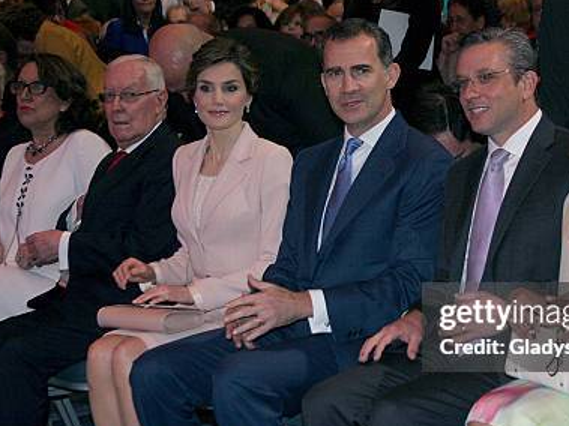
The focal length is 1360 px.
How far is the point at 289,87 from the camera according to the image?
5.45m

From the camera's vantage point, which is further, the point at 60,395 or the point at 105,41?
the point at 105,41

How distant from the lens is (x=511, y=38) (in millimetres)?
3583

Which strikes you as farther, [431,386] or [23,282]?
[23,282]

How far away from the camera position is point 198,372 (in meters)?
3.81

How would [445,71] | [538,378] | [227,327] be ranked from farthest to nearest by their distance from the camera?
[445,71], [227,327], [538,378]

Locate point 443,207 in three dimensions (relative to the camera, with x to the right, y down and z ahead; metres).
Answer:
(0.43, -0.01, 3.65)

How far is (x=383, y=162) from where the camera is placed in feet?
12.4

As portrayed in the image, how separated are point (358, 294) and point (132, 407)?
78 centimetres

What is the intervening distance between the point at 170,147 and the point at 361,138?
880mm

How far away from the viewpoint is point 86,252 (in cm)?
440

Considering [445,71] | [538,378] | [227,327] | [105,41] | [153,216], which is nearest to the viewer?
[538,378]

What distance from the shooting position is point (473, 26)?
6734 millimetres

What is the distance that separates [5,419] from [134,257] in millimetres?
647

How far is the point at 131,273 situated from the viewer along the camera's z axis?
420 centimetres

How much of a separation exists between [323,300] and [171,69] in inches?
82.6

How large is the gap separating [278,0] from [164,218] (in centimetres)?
637

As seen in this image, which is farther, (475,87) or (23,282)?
(23,282)

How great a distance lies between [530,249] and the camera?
3.39 metres

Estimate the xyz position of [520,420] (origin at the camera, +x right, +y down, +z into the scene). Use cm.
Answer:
(51, 45, 292)

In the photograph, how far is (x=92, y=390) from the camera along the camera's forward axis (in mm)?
4049

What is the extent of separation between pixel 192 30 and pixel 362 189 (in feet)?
6.54

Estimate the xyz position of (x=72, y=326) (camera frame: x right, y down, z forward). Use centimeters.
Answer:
(-67, 36, 432)
